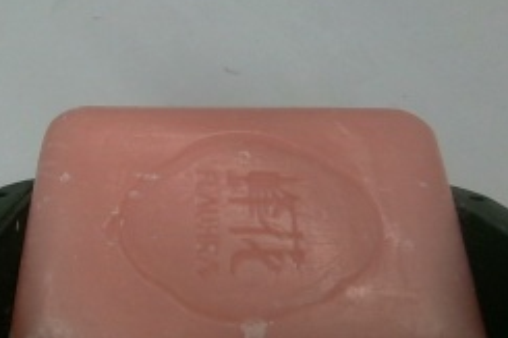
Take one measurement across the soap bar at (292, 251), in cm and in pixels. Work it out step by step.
Physical size ≈ 7.4 cm
Opposite edges: (23, 251), (463, 251)
Size in the image = 463 − 23 = 440 px
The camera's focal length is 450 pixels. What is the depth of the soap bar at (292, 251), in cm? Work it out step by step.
Distance = focal length × physical size / size in the image = 450 × 7.4 / 440 = 7.6 cm
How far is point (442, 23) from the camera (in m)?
0.154
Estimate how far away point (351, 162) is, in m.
0.080
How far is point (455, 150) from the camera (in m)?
0.132
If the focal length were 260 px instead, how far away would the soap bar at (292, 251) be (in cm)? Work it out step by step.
Distance = focal length × physical size / size in the image = 260 × 7.4 / 440 = 4.4 cm
